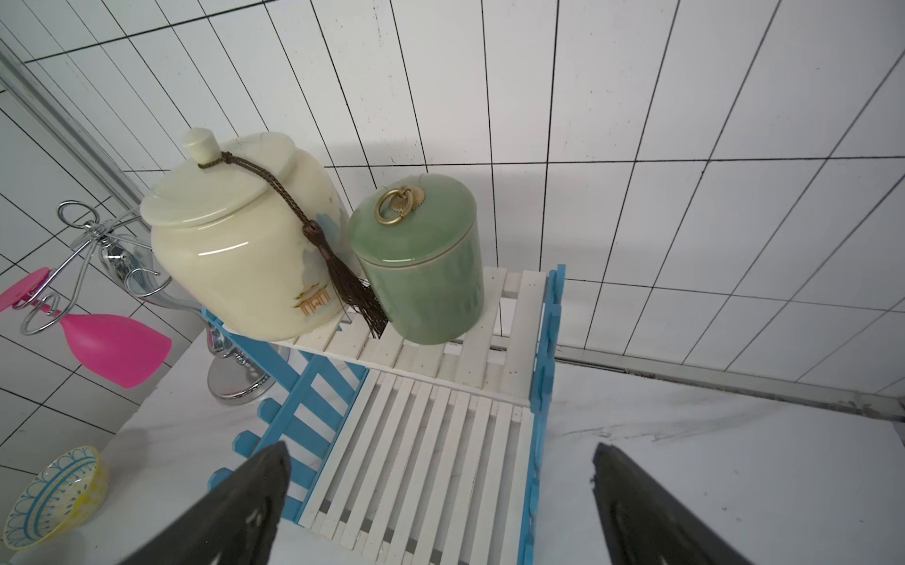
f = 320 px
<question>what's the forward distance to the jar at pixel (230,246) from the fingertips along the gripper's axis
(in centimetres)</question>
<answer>11.3 centimetres.</answer>
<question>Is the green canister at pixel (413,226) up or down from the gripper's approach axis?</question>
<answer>Up.</answer>
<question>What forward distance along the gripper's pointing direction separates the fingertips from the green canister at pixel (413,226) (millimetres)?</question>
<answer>105 millimetres.</answer>
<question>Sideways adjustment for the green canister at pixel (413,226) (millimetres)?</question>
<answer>17 millimetres to the left.</answer>
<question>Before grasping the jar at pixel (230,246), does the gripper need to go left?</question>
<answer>Yes.</answer>
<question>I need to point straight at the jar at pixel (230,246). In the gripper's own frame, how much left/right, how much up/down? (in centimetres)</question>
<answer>12.6 centimetres to the left, 2.3 centimetres up.</answer>
